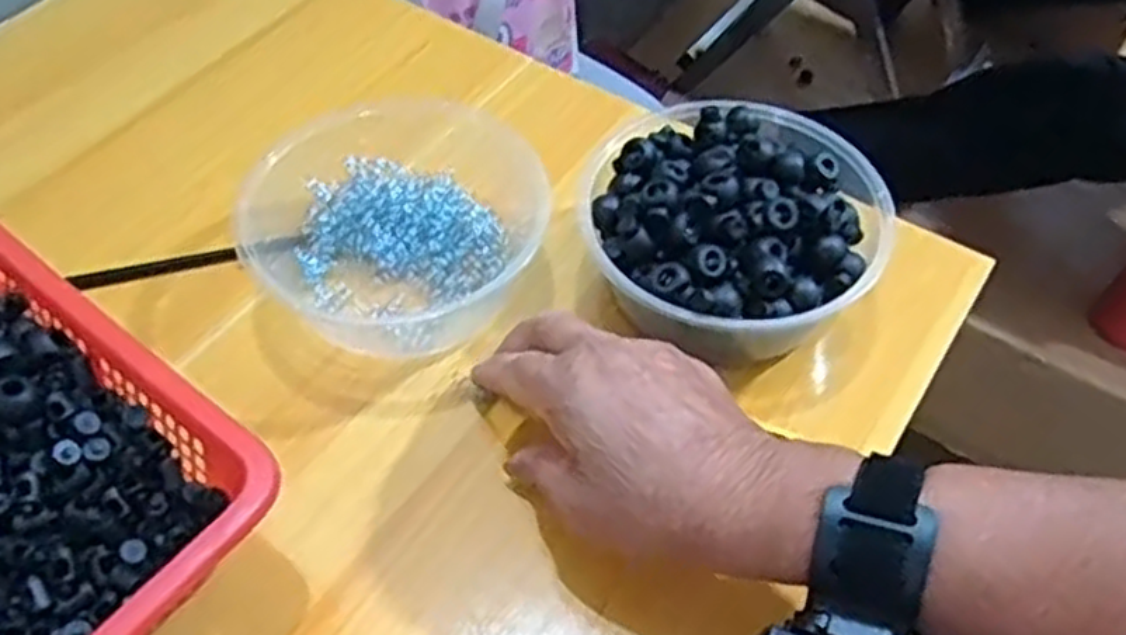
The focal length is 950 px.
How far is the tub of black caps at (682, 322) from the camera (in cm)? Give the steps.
Opposite edges: (577, 227), (895, 227)
True size ≈ 15.5 cm
Size in pixels = 895 − 577 = 318 px
Distance = focal length × true size / size in pixels = 950 × 15.5 / 318 = 46.3 cm
